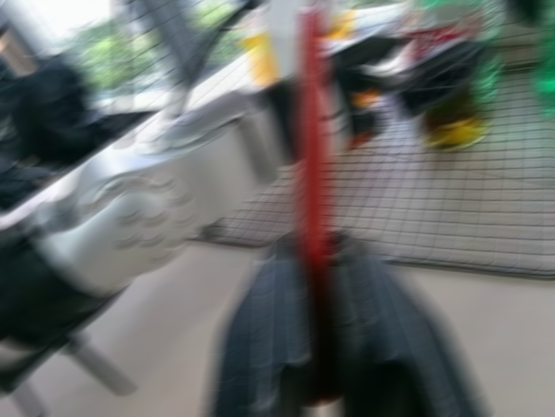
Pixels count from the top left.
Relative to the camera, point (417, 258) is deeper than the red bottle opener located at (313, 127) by 6.3 inches.
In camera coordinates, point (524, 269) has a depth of 8.2 inches.
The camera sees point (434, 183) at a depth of 11.3 inches.
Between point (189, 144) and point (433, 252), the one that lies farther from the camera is point (433, 252).
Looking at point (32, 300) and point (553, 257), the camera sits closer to point (32, 300).
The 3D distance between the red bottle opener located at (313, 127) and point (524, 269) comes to 7.6 inches.
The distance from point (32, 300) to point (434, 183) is 10.9 inches.
